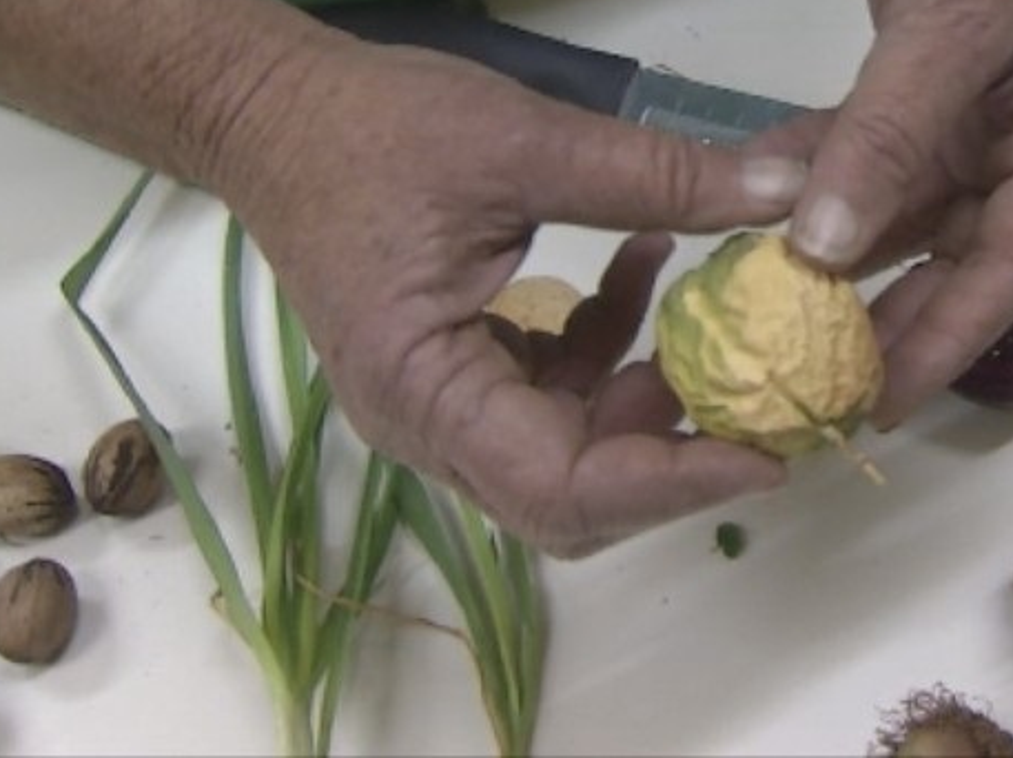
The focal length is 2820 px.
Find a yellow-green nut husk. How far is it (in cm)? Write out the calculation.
Location: (768, 346)
Edge pixels: (670, 284), (865, 413)
Span in pixels = √((865 - 670)² + (413 - 284)²) = 234 px
True span ≈ 5.5 cm
Depth = focal length × true span / span in pixels = 2820 × 5.5 / 234 = 66.3 cm
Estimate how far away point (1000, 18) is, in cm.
68.9
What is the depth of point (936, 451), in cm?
76.8
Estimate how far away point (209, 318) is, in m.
0.815
